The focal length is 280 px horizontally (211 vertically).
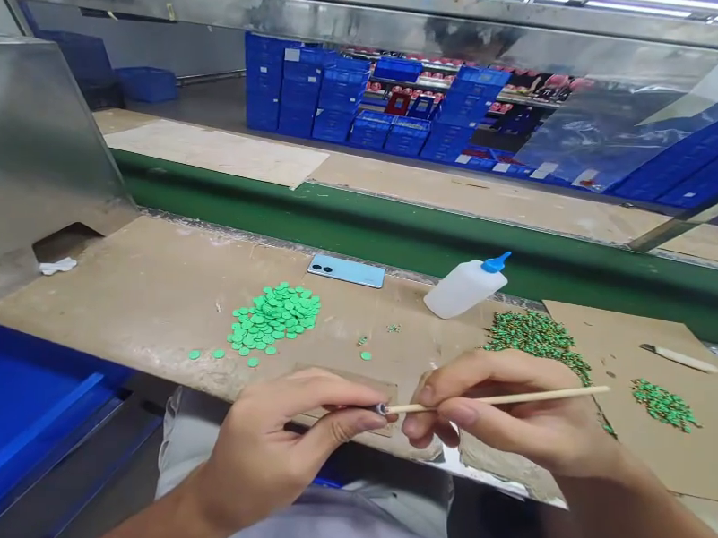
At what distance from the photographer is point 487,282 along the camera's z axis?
1.669 ft

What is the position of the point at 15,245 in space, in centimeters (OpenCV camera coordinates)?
(-57.6, -5.5, 36.5)

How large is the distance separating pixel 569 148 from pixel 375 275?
411 millimetres

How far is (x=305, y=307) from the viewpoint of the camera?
1.685 ft

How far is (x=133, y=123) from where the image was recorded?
1.04 metres

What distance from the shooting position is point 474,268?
1.649ft

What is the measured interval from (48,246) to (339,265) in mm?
633

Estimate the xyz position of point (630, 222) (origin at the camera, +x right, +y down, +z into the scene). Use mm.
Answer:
(934, -219, 1214)

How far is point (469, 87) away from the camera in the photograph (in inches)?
103.93

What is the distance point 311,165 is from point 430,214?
0.51 metres

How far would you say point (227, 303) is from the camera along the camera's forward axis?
488mm

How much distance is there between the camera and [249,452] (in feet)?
0.46

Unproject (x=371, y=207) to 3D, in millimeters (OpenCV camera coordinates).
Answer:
(32, -247, 870)

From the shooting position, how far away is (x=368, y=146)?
3.28 metres

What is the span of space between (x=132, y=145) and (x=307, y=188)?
0.68 meters

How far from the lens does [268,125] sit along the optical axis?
2.94 metres

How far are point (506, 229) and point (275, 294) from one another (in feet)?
2.51
